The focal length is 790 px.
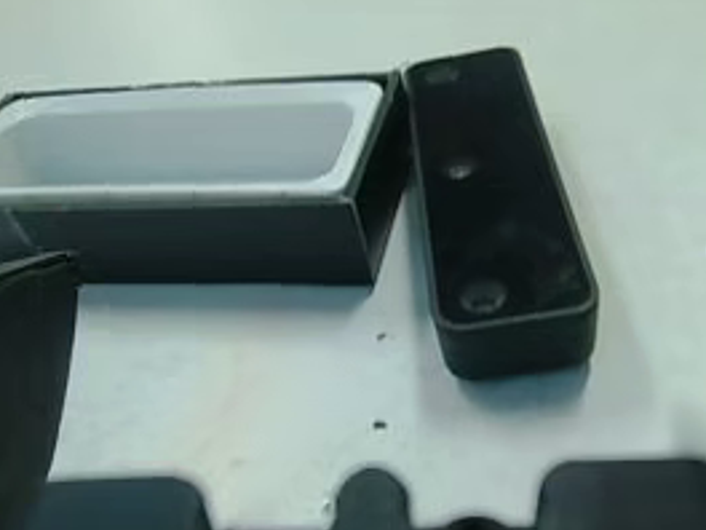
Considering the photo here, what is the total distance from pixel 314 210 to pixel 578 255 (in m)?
0.049

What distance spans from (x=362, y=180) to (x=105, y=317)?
2.44 inches

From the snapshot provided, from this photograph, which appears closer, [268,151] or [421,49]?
[268,151]

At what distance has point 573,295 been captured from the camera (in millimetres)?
124

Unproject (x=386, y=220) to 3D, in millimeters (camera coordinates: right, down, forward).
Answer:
(7, -9, 165)

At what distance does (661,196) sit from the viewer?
161 millimetres

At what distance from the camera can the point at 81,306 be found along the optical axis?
0.173 m

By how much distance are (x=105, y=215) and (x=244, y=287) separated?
3.1 centimetres

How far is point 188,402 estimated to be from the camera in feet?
0.478

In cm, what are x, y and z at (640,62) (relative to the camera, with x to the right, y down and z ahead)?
(7.3, -5.1, 20.0)

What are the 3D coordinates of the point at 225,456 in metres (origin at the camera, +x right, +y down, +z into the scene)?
(-0.022, 0.033, 0.135)

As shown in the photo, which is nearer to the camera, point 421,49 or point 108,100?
point 108,100

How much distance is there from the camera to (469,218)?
0.142 m

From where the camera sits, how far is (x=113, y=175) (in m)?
0.196

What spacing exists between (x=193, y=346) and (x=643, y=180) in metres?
0.099

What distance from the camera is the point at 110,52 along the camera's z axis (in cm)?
27.1

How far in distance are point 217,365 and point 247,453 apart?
0.89 inches

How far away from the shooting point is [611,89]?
19.4 centimetres

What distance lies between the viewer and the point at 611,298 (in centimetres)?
14.4

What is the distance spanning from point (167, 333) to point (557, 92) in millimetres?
112
